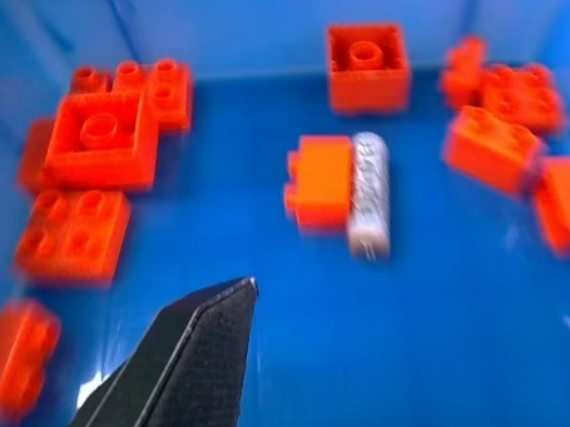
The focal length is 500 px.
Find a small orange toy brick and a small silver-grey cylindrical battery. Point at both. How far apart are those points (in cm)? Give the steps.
Small orange toy brick: at (72, 241), depth ~ 16.6 cm
Small silver-grey cylindrical battery: at (370, 219), depth ~ 17.2 cm
Difference in the image plane ~ 10.1 cm
Depth difference = 17.2 - 16.6 = 0.6 cm
Straight-line distance = sqrt(difference in the image plane**2 + depth difference**2) = sqrt(10.1**2 + 0.6**2) = 10.1 cm
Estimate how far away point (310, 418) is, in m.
0.146
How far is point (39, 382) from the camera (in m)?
0.149
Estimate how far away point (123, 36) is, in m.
0.196
